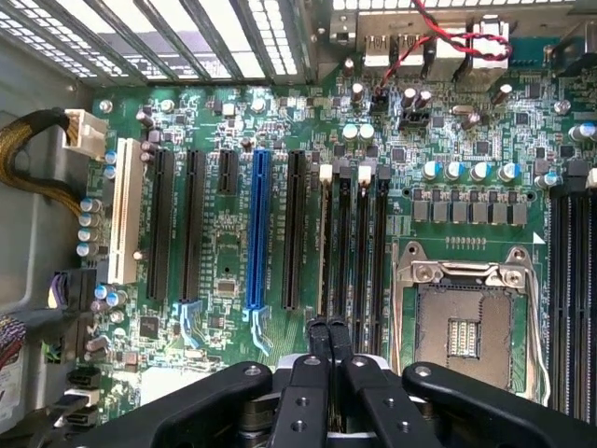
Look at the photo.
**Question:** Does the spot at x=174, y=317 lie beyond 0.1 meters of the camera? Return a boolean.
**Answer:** true

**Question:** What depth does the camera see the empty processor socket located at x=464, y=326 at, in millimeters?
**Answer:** 199 millimeters

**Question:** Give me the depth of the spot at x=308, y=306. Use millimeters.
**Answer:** 211 millimeters

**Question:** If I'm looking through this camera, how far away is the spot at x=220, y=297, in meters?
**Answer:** 0.219 meters

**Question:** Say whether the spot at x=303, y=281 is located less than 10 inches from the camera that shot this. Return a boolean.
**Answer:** true

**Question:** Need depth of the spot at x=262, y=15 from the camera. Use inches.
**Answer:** 6.0 inches

